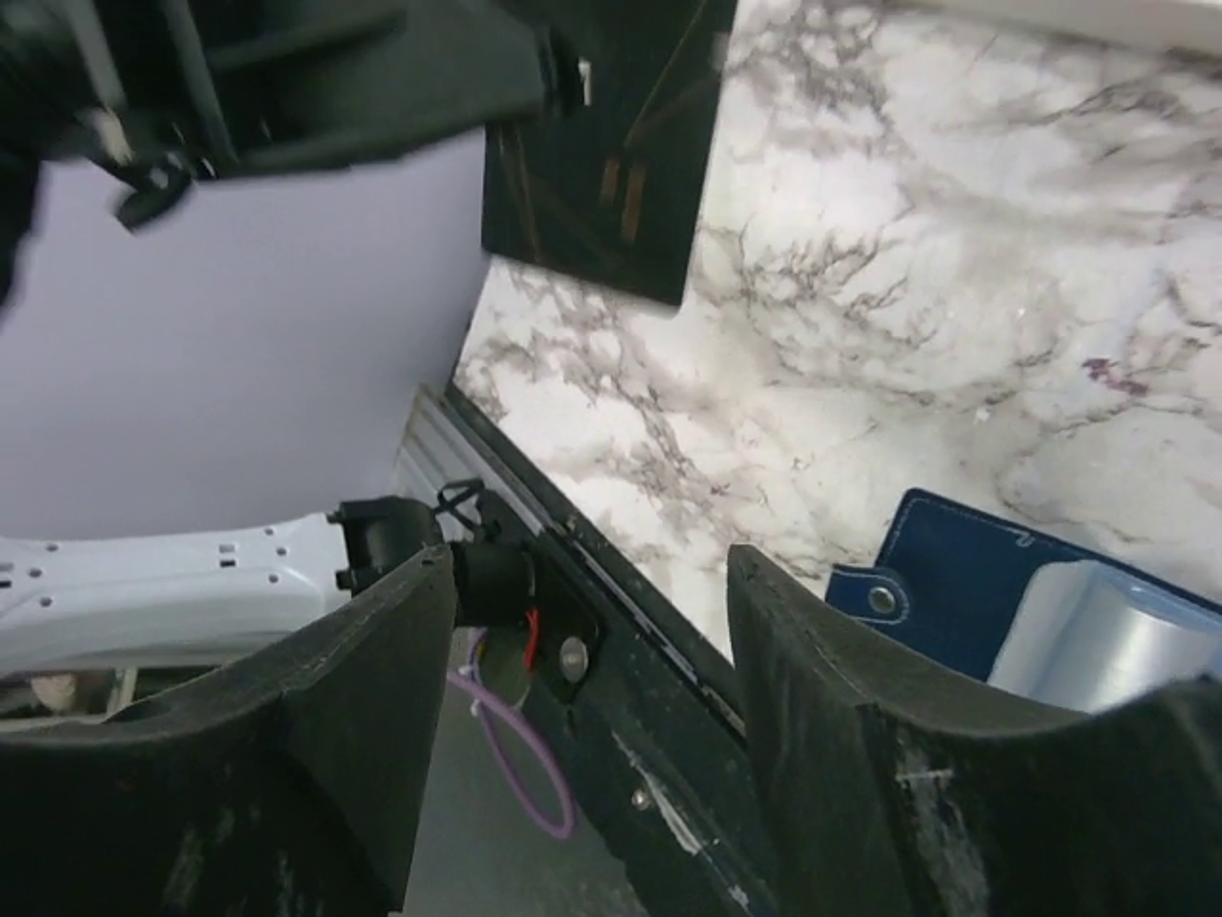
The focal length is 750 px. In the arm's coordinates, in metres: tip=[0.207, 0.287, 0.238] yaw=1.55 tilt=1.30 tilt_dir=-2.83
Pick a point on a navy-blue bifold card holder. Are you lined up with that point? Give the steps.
Navy-blue bifold card holder: pixel (944, 587)
Where the gripper would land if lowered straight down: (1029, 607)
Offset right in the picture ≈ -0.023 m
Offset up in the picture ≈ 0.009 m
Picture right, in the arm's axes = (cos(yaw), sin(yaw)) = (cos(1.55), sin(1.55)) = (0.021, 1.000)
Picture up, in the arm's axes = (-sin(yaw), cos(yaw)) = (-1.000, 0.021)
Move = offset right * picture right + offset up * picture up = -0.023 * (0.021, 1.000) + 0.009 * (-1.000, 0.021) = (-0.009, -0.023) m
Target = tip + move = (0.207, 0.287) + (-0.009, -0.023) = (0.198, 0.264) m
Length of the move = sqrt((-0.009)^2 + (-0.023)^2) = 0.025 m
Lined up (within 0.02 m)? 0.025 >= 0.02, so no
